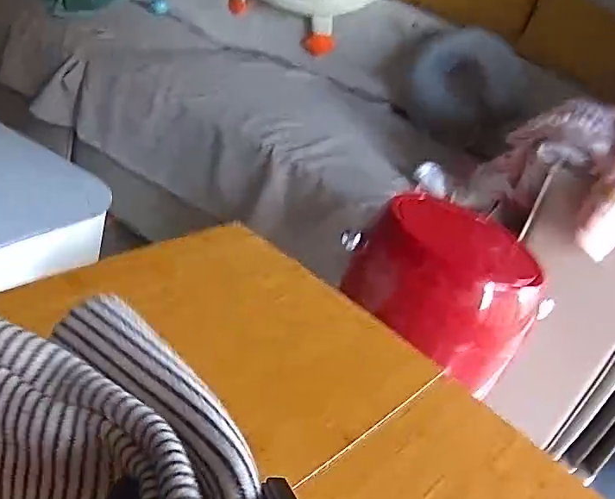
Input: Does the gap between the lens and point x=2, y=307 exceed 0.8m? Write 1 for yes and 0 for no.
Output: 0
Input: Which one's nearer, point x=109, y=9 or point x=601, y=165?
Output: point x=601, y=165
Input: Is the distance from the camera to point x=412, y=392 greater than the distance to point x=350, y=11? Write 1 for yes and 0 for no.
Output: 0
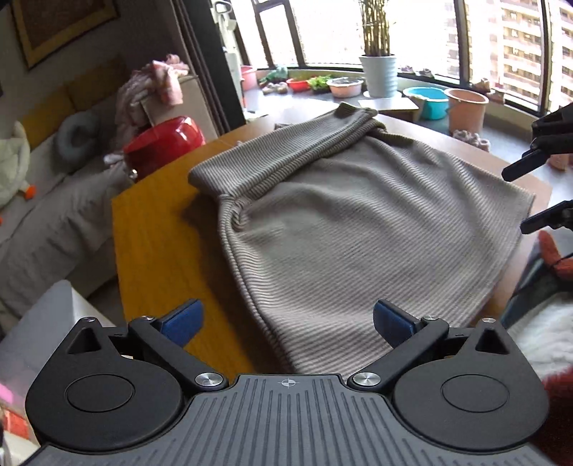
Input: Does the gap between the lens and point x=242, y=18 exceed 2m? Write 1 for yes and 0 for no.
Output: 1
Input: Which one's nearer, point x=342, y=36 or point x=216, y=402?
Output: point x=216, y=402
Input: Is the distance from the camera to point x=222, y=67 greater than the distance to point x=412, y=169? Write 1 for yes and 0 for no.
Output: 1
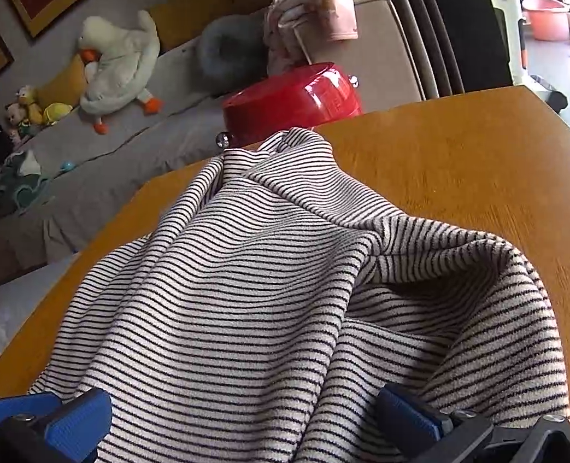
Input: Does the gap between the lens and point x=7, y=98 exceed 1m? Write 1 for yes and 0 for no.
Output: 1
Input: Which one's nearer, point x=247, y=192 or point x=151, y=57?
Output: point x=247, y=192
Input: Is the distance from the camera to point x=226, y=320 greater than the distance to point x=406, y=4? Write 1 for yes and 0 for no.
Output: 0
